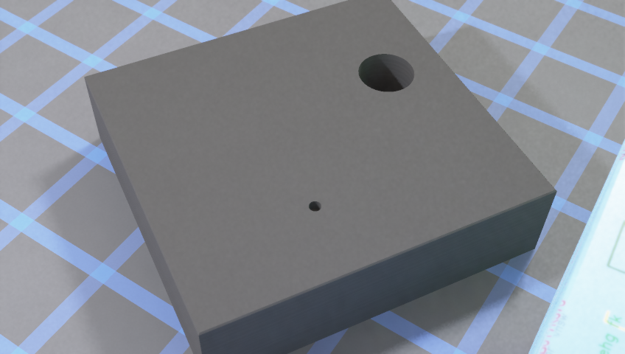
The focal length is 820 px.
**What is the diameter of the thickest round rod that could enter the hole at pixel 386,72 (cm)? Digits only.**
2

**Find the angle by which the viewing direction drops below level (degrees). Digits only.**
50

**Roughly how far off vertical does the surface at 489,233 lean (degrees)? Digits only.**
0

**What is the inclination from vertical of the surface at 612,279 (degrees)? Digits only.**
90

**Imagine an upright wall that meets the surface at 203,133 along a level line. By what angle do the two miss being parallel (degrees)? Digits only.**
90

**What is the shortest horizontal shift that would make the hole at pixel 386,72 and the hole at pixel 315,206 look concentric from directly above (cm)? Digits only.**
7

